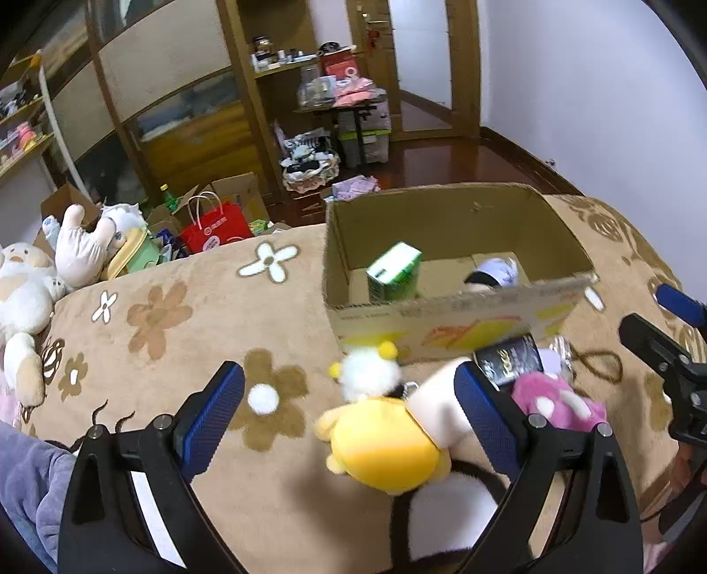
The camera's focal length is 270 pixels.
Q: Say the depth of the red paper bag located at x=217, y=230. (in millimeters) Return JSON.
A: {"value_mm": 848}
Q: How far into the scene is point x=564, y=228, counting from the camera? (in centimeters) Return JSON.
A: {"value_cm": 20.9}
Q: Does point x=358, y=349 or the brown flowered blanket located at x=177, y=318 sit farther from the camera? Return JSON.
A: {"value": "brown flowered blanket located at x=177, y=318"}
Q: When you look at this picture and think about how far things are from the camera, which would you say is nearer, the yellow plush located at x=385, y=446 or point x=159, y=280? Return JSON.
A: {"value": "yellow plush located at x=385, y=446"}
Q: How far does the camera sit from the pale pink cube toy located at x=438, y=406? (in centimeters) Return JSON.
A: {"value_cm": 17.1}
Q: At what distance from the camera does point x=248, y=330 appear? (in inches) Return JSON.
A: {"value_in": 12.6}
